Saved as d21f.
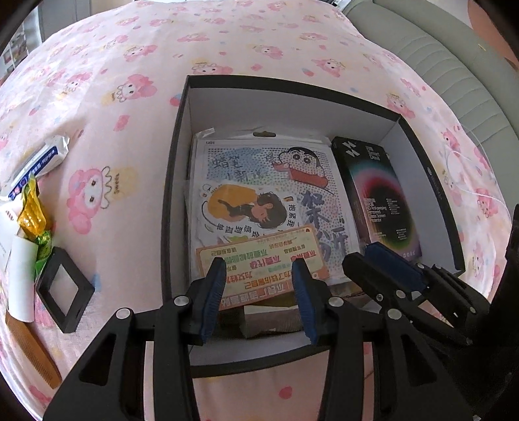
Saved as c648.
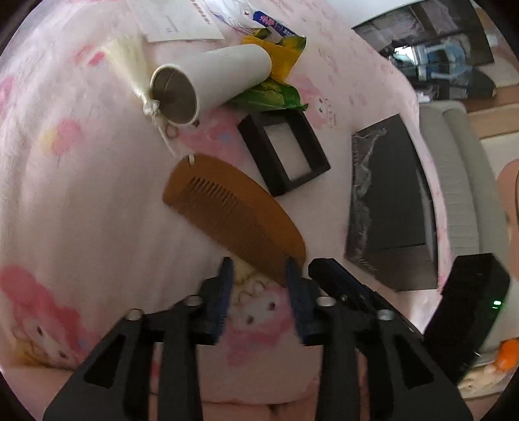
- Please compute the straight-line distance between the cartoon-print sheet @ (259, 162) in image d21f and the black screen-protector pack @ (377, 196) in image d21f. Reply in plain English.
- roughly 6 inches
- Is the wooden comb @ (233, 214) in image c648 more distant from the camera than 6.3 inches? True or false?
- false
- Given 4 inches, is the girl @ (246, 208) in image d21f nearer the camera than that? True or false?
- false
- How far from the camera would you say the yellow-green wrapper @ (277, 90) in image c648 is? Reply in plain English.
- I'd say 7 inches.
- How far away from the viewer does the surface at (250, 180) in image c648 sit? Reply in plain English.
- Depth: 5 inches.
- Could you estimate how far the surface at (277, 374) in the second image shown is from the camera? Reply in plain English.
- I'd say 6 inches.
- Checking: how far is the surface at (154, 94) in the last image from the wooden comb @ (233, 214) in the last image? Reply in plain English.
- 4 inches
